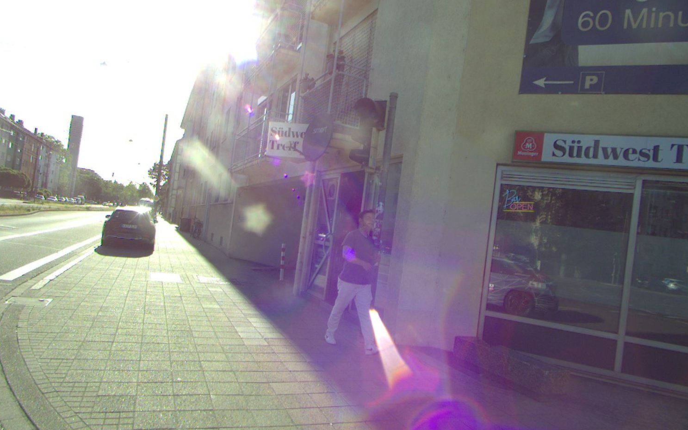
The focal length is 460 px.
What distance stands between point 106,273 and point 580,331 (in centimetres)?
891

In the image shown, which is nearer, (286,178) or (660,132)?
(660,132)

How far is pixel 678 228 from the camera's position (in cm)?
1026

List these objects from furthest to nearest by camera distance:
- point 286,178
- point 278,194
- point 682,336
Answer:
point 278,194 > point 286,178 > point 682,336

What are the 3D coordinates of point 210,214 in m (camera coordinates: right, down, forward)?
(-7.33, -0.05, 24.40)

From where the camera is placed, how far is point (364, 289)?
590cm

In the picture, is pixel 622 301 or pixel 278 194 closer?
pixel 622 301

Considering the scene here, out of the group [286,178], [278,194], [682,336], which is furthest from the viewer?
[278,194]

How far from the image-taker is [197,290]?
29.2 ft

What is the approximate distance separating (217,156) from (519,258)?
66.2 feet

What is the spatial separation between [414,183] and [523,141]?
59.7 inches

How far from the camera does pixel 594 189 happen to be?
626cm

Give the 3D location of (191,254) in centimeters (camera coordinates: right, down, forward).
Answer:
(-573, 142, 1669)

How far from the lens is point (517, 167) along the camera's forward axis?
6.56m

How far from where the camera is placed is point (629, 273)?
6049 mm

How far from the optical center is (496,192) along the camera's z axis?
6.59 metres

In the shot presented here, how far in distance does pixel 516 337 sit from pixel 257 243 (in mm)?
12554

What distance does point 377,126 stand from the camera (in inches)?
249

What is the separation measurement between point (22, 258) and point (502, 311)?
10.3 metres

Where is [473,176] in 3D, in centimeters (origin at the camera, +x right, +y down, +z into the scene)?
(182, -53, 670)

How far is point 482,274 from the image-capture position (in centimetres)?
655

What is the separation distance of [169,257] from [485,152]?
37.7 ft
